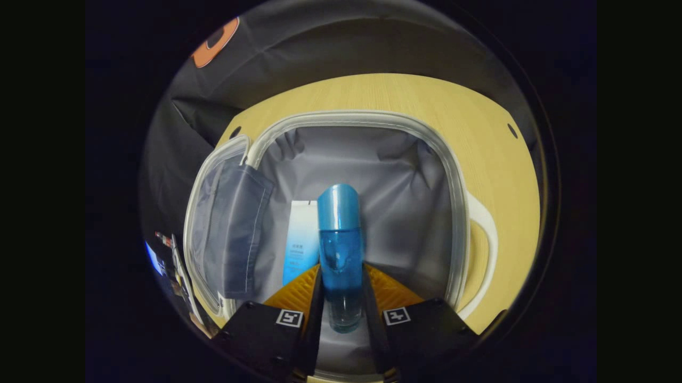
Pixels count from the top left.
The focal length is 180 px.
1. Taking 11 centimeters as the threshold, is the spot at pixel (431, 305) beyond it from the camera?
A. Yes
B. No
B. No
